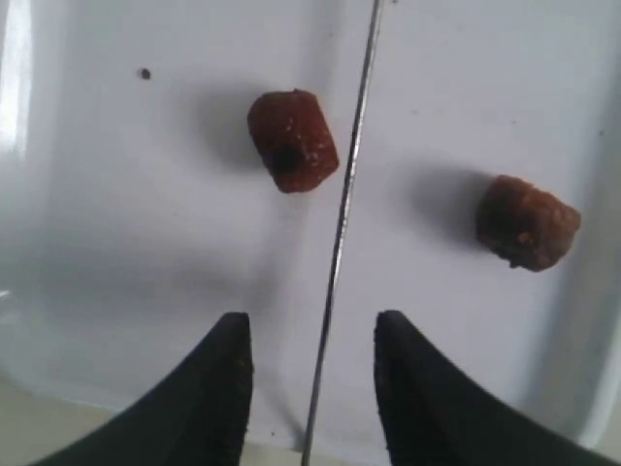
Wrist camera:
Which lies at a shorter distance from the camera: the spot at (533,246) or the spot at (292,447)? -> The spot at (533,246)
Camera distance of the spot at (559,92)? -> 136 mm
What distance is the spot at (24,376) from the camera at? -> 150 mm
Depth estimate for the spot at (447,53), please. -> 136 mm
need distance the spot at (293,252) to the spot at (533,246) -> 66 mm
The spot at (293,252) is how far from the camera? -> 145 mm
